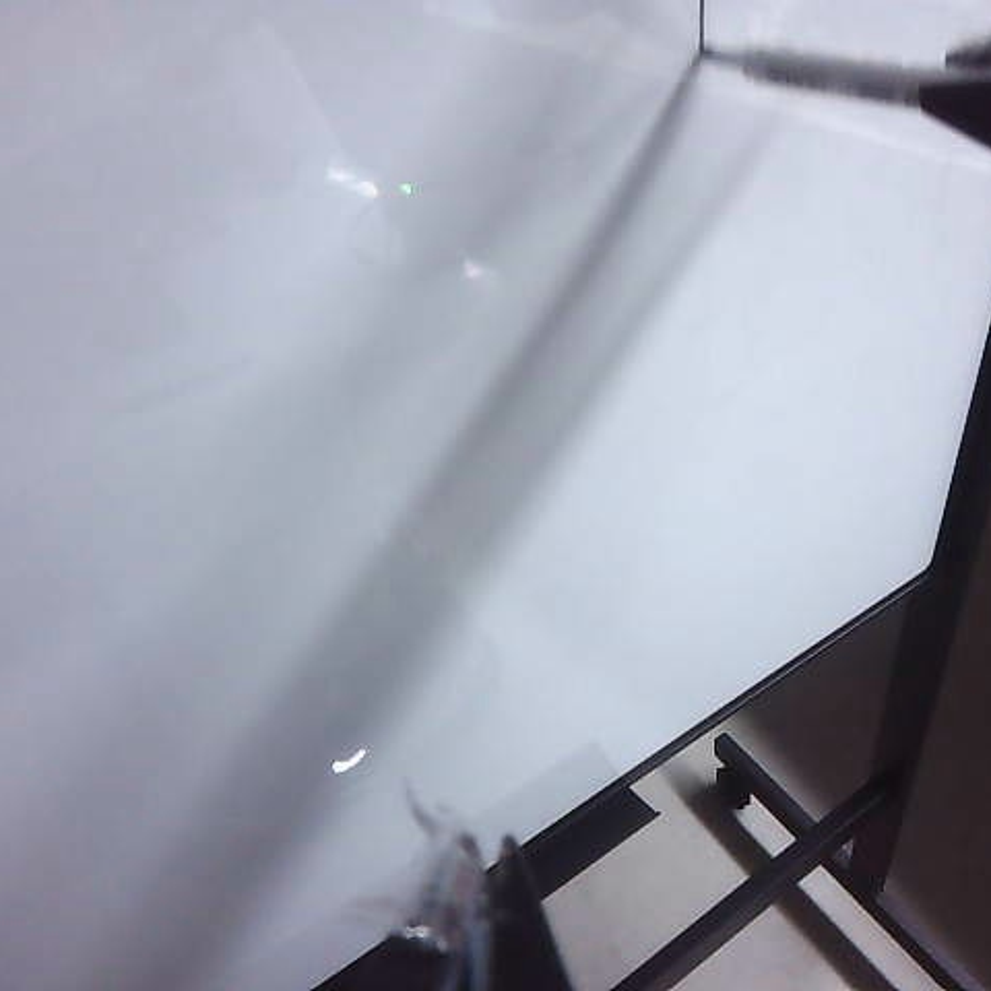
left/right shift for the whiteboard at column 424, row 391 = left by 2.1 inches
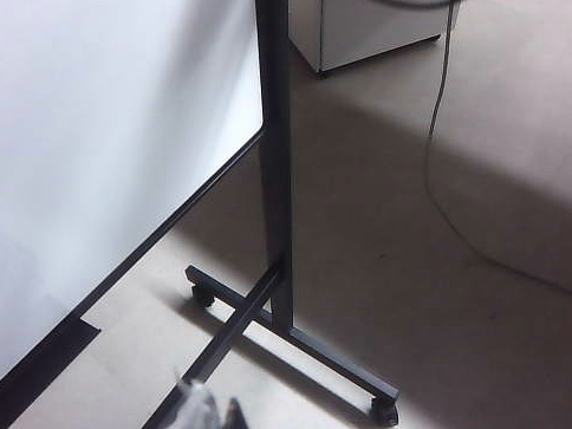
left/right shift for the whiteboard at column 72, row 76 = left by 5.4 inches
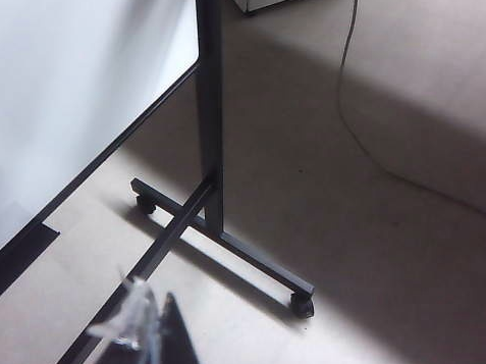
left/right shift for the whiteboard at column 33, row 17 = left by 5.3 inches
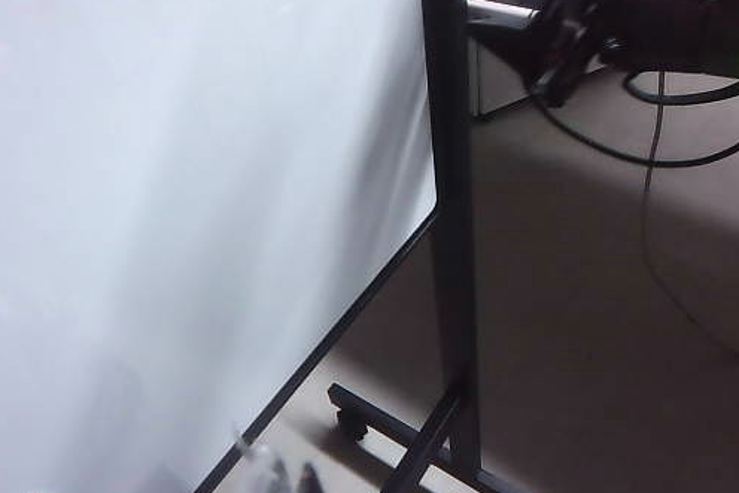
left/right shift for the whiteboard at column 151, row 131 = left by 3.5 inches
